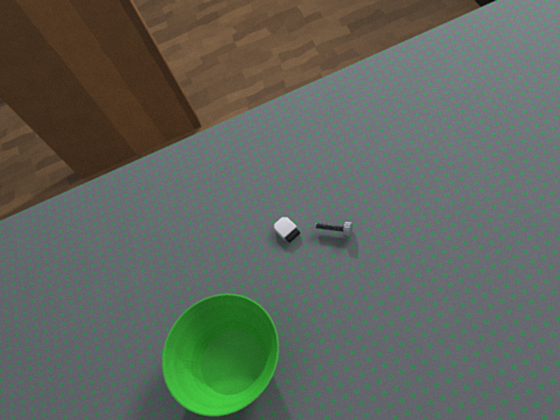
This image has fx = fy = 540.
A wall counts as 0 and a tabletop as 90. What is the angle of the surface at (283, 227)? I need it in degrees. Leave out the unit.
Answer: 90
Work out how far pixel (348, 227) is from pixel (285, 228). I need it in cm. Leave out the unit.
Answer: 8.5
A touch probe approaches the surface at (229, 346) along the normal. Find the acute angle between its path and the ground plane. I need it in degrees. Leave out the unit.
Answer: 90
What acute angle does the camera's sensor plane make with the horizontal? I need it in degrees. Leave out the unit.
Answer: 33
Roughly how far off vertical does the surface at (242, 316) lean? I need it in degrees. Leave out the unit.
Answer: 33
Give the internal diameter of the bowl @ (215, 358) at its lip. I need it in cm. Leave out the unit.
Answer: 13.5
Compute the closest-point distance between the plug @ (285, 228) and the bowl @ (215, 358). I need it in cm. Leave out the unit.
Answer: 10.7
